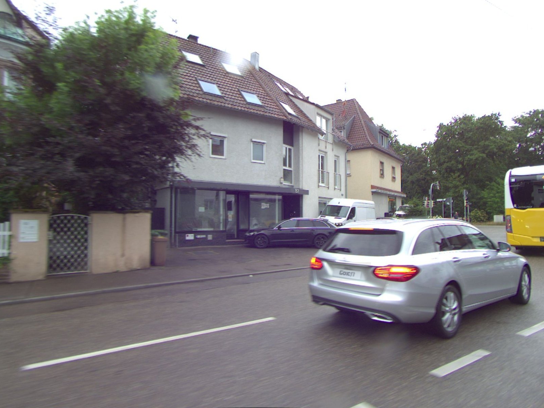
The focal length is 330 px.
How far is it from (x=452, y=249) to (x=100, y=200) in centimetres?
936

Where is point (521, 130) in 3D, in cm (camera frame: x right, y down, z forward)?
(5644, -1598, 7802)

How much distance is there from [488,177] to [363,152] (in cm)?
4130

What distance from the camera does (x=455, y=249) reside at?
471 cm

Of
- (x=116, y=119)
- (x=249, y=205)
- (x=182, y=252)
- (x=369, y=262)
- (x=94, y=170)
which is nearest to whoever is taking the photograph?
(x=369, y=262)

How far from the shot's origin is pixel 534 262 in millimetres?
10491

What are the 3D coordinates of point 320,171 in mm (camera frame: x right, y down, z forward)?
(3525, -2262, 24465)

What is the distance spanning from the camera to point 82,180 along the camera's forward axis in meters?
8.18

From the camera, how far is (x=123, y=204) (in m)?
10.8

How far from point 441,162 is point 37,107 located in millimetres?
65358

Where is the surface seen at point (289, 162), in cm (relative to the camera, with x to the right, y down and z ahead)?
(108, -255, 2158)

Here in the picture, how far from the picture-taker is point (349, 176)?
32.9m

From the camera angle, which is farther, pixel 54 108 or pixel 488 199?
pixel 488 199

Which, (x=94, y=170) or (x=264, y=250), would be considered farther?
(x=264, y=250)

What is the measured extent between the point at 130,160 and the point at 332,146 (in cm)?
1878

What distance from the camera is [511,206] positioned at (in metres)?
13.3

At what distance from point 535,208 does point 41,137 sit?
16355 mm

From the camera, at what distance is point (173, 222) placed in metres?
16.0

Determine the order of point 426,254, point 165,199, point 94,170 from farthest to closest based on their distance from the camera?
point 165,199, point 94,170, point 426,254

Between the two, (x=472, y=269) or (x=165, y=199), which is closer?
(x=472, y=269)

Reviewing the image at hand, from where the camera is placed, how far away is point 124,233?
391 inches

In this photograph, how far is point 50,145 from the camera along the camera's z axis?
26.4 ft

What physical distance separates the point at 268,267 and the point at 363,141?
24378mm
